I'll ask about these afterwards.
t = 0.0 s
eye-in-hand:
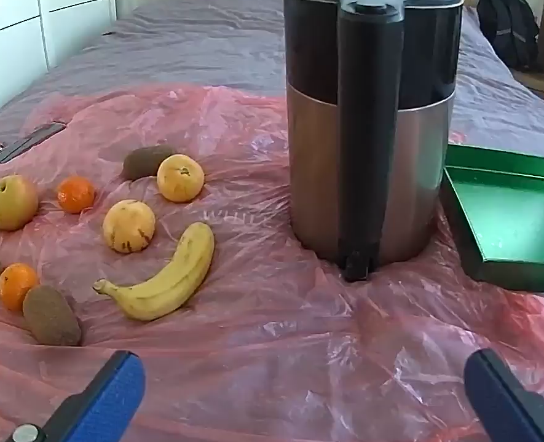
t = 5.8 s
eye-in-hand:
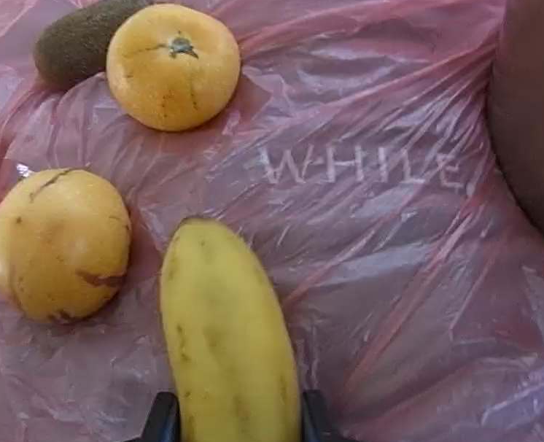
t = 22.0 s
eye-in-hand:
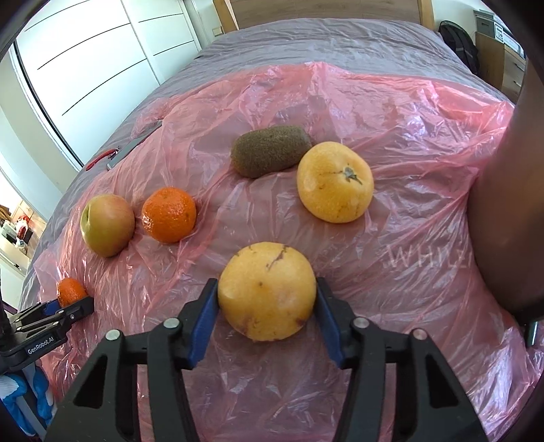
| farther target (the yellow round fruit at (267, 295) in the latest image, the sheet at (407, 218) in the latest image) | sheet |
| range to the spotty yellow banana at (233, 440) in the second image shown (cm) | 9.2 |
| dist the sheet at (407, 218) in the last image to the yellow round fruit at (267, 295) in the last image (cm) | 10.5 |
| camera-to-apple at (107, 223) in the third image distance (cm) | 15.9 |
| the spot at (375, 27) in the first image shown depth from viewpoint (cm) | 14.8 |
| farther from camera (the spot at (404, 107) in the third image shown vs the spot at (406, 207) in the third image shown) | spot at (404, 107) in the third image shown |
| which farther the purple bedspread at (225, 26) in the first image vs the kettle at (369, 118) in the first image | purple bedspread |
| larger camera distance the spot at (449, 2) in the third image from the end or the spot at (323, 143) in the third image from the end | spot at (323, 143) in the third image from the end |
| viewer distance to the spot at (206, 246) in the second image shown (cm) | 11.9 |
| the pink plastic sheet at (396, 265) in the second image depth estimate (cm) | 12.6 |
